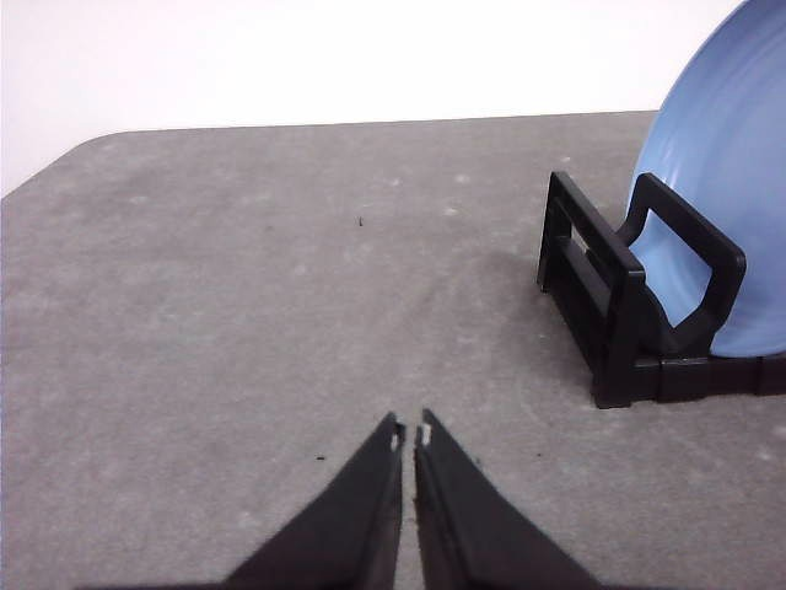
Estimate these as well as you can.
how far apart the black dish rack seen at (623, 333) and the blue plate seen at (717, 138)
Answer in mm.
166 mm
